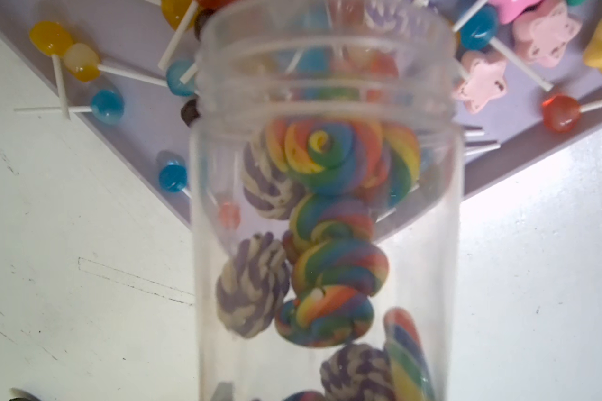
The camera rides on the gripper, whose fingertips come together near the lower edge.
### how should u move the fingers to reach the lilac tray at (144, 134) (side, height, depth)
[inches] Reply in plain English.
Travel 3.8 inches to the left, 1.9 inches up and 4.4 inches forward.

